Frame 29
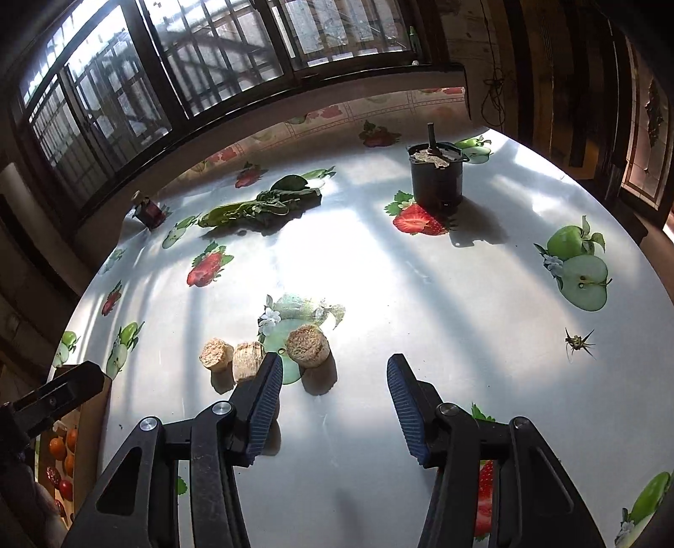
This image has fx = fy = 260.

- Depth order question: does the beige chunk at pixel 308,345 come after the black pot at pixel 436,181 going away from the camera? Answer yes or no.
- No.
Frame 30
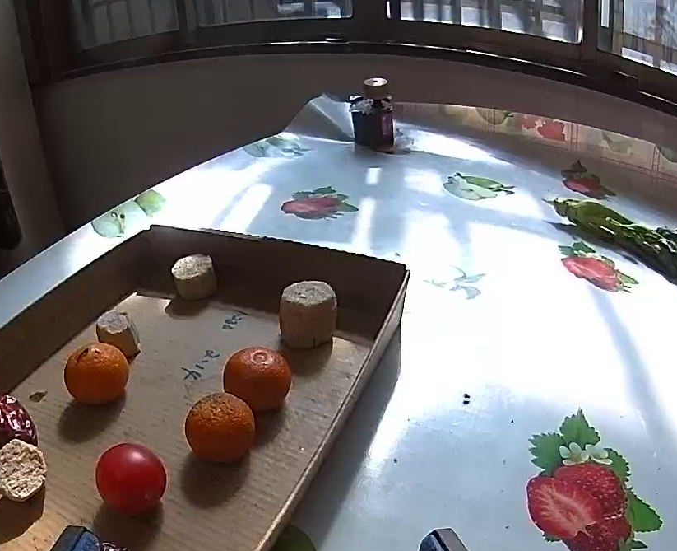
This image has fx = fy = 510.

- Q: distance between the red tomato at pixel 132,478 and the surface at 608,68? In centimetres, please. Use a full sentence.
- Taking depth into account, the red tomato at pixel 132,478 and the surface at 608,68 are 144.1 cm apart.
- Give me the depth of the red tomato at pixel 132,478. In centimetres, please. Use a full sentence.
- The red tomato at pixel 132,478 is at a depth of 17.3 cm.
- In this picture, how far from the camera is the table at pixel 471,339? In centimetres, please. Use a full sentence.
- From where the picture was taken, the table at pixel 471,339 is about 30.4 cm away.
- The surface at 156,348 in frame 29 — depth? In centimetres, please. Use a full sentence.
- The camera's distance to the surface at 156,348 in frame 29 comes out to 23.6 cm.
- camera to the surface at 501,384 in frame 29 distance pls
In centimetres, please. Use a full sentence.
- The image puts the surface at 501,384 in frame 29 at a depth of 13.3 cm.
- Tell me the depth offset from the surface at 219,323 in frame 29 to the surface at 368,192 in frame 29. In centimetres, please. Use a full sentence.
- Taking the surface at 219,323 in frame 29 as the reference, the surface at 368,192 in frame 29 is farther away by 7.6 cm.
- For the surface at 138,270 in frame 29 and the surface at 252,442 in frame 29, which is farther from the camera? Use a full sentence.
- Between the surface at 252,442 in frame 29 and the surface at 138,270 in frame 29, the one that lies farther from the camera is the surface at 138,270 in frame 29.
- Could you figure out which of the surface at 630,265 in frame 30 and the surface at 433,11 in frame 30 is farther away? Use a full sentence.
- When the surface at 630,265 in frame 30 and the surface at 433,11 in frame 30 are compared by camera distance, the farther is the surface at 433,11 in frame 30.
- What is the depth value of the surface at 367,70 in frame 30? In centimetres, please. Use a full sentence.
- Relative to the camera, the surface at 367,70 in frame 30 sits at a depth of 131.5 cm.
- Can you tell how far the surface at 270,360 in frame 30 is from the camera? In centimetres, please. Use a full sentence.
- The distance from the camera to the surface at 270,360 in frame 30 is 23.9 cm.
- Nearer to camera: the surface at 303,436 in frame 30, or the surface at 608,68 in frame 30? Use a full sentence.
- Comparing the surface at 303,436 in frame 30 with the surface at 608,68 in frame 30, the nearer to the camera is the surface at 303,436 in frame 30.
